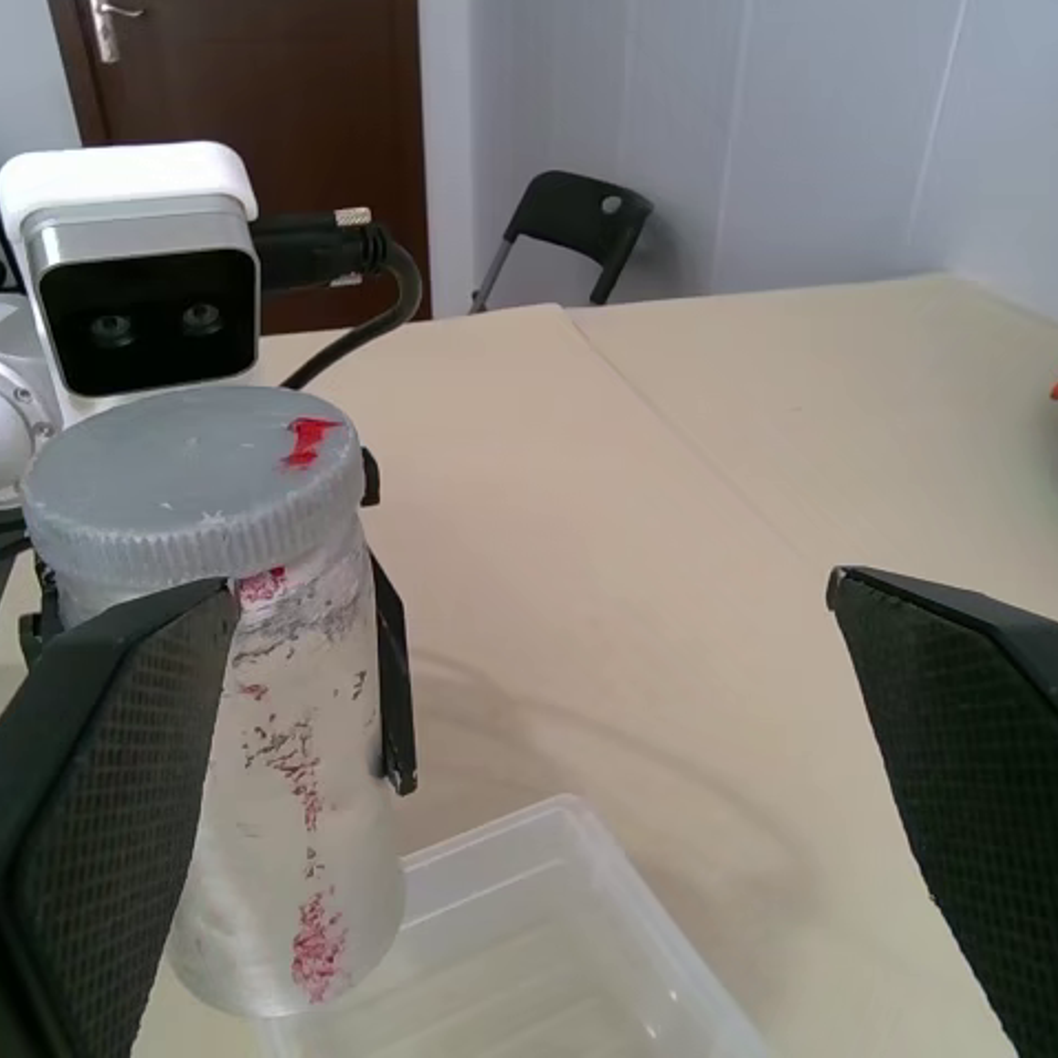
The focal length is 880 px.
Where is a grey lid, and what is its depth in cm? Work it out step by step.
Position in the image: (191, 484)
Endpoints: (25, 512), (361, 459)
Size in the image = √((361 − 25)² + (512 − 459)²) = 340 px
Actual size ≈ 5.2 cm
Depth = focal length × actual size / size in the image = 880 × 5.2 / 340 = 13.5 cm
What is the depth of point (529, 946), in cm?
27.2
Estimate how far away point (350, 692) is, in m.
0.157
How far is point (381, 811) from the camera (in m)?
0.178
